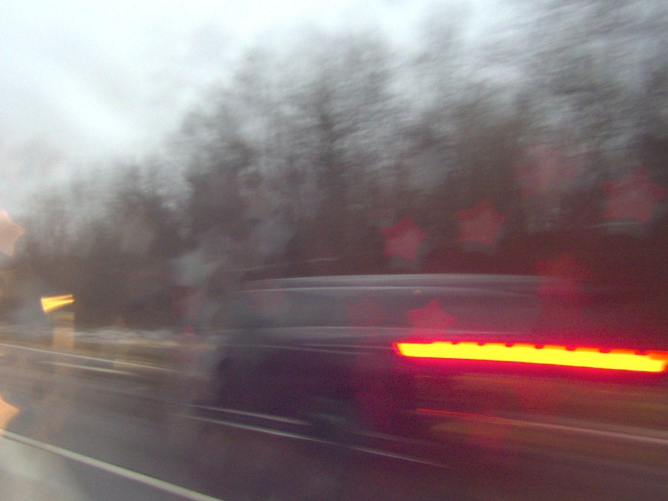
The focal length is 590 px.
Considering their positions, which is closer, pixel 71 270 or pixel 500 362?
pixel 500 362

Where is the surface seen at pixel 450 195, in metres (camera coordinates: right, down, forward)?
(2.67, -1.24, 14.77)

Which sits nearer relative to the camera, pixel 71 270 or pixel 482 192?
pixel 482 192

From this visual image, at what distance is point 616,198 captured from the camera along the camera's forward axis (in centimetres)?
1402

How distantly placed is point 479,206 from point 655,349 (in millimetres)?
11275

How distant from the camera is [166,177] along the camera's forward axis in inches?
1369

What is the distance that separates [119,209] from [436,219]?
51.0 feet

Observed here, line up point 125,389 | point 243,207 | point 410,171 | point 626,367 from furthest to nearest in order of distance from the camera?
point 125,389
point 243,207
point 410,171
point 626,367

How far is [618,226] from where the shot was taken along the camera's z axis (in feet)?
42.8

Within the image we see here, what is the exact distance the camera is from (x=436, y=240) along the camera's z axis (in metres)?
15.0

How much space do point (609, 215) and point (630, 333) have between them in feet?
31.4

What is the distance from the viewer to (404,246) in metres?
16.4

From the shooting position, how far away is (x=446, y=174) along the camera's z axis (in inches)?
662

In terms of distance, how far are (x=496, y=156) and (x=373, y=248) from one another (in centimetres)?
354

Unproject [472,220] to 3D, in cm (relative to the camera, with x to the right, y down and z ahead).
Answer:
(359, -75, 1667)

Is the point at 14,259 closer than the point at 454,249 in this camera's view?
No

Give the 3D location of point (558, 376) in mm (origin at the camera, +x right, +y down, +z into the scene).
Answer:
(1369, 770, 3940)

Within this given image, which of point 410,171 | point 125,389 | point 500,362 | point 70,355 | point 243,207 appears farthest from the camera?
point 125,389

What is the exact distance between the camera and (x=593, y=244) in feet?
42.1

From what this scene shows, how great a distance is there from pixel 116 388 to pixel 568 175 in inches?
689

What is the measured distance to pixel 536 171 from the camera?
651 inches

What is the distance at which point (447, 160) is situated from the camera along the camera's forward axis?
51.4 feet

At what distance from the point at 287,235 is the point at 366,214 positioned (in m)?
2.52
